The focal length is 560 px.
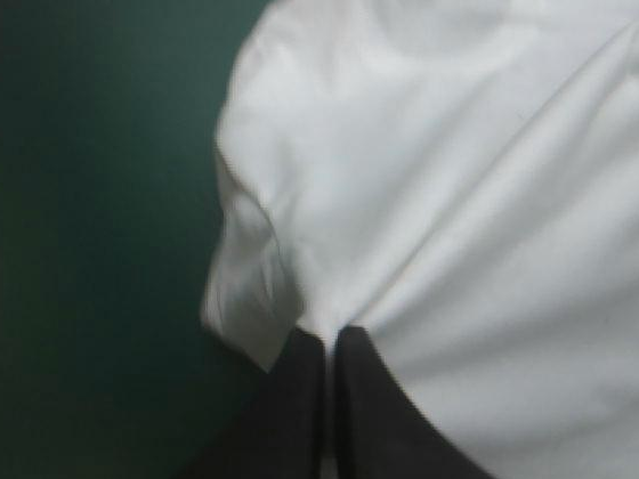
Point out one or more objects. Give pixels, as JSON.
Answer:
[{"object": "short sleeve", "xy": [247, 282]}]

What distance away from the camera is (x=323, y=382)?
10.6 centimetres

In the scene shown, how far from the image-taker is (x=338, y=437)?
0.345 feet

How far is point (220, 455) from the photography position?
0.240 ft

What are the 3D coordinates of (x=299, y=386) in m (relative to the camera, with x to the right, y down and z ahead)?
(-0.003, 0.023, 0.091)

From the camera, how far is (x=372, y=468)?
0.229 ft

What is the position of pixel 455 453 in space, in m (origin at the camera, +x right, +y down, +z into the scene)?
(0.017, 0.027, 0.074)

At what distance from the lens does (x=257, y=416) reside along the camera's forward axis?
3.28 inches

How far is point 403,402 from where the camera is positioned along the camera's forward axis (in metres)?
0.088

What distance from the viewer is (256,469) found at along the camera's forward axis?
6.9cm

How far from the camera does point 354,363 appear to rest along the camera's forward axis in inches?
3.87
